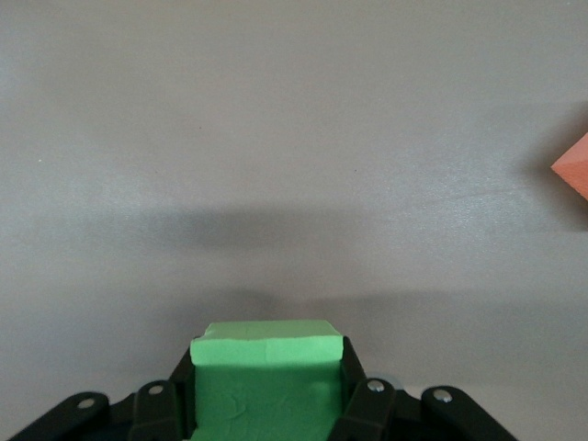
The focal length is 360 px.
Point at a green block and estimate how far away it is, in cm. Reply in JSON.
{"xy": [268, 377], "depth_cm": 12.8}
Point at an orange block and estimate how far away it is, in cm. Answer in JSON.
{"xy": [571, 165], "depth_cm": 21.5}
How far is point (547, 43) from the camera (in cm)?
23.2
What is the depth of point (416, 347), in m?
0.248
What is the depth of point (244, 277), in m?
0.263
